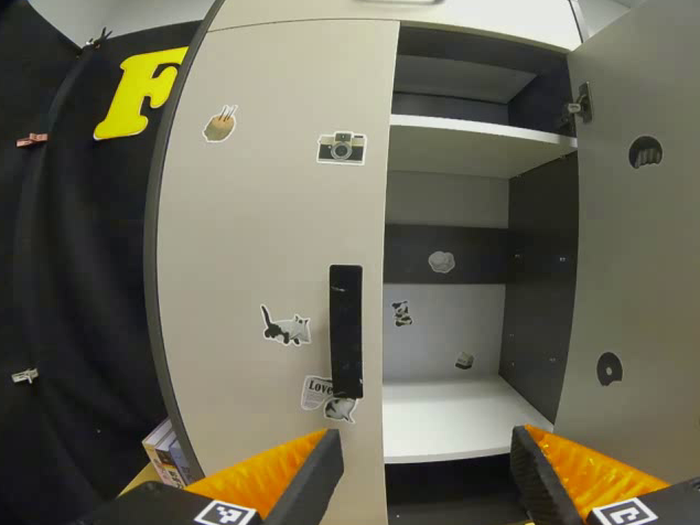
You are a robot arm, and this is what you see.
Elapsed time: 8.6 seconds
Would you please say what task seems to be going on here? A gripper seems to be opening or closing the doors of a cabinet.
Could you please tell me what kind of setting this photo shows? Indoors, in front of a cabinet
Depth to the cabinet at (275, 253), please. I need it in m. 0.364
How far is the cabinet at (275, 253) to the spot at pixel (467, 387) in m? 0.491
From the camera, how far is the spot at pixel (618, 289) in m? 0.284
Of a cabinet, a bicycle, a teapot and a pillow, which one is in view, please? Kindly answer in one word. Cabinet
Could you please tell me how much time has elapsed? The elapsed time is 8.6 seconds.
